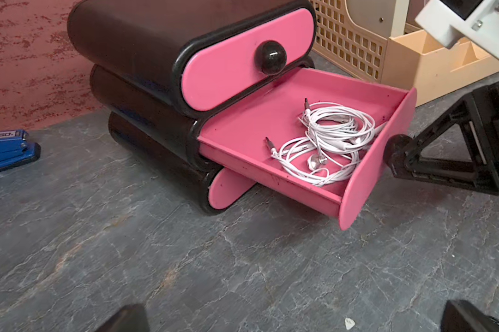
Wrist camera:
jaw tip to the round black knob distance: 24 centimetres
